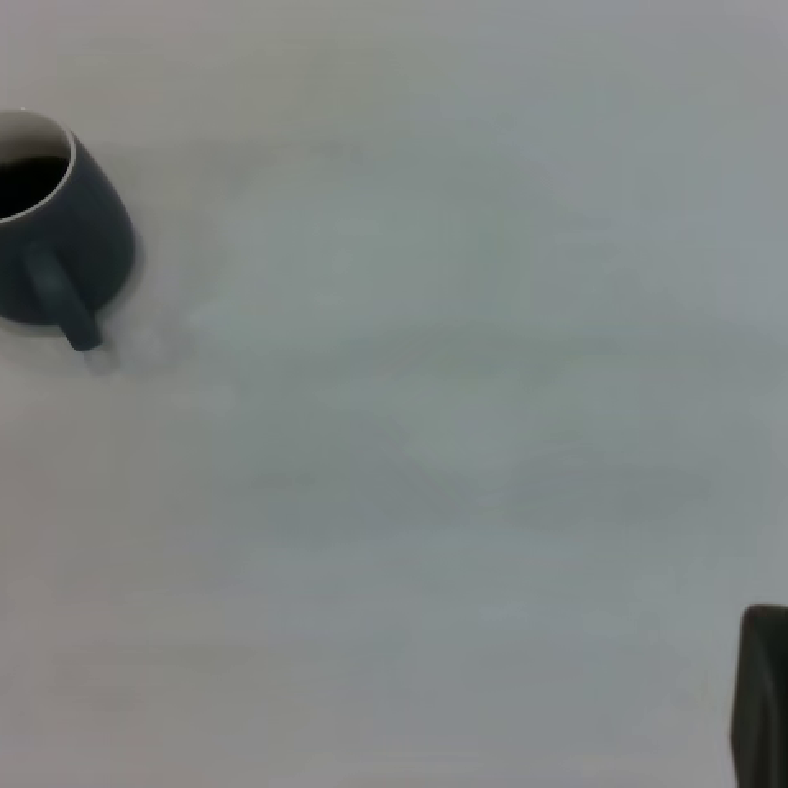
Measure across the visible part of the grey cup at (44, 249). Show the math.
Physical span ≈ 10.8 cm
Opposite edges: (44, 117), (44, 325)
Span in the image = 325 - 117 = 208 px
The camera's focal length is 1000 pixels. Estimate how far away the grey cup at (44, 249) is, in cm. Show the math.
Depth = focal length · physical span / span in the image = 1000 · 10.8 / 208 = 51.9 cm
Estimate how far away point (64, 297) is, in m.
0.51
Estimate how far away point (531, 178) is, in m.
0.60
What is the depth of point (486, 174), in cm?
60.7
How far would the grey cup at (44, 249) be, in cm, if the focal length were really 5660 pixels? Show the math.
Depth = focal length · physical span / span in the image = 5660 · 10.8 / 208 = 293.9 cm
